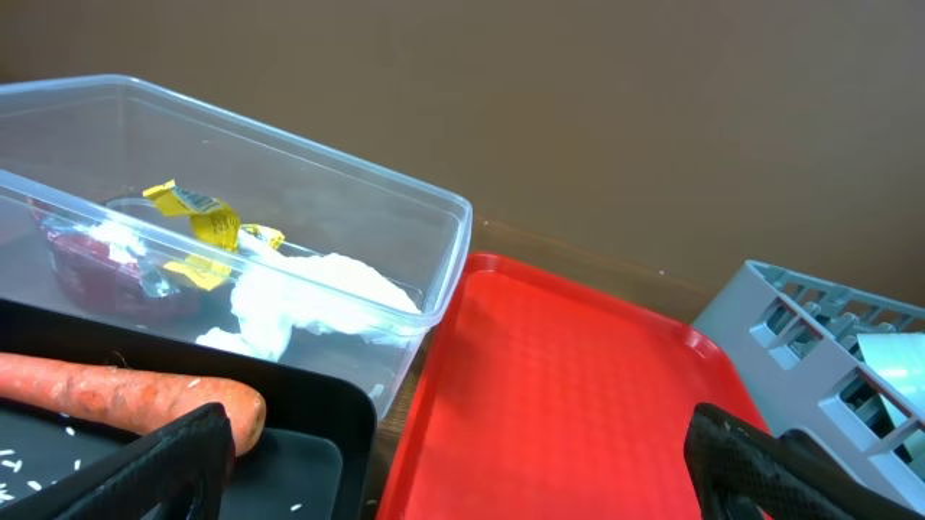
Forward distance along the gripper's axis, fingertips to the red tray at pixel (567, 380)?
0.239 meters
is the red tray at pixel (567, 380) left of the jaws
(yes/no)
no
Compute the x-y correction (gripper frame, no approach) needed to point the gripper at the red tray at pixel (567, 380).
0.087 meters right, 0.191 meters down
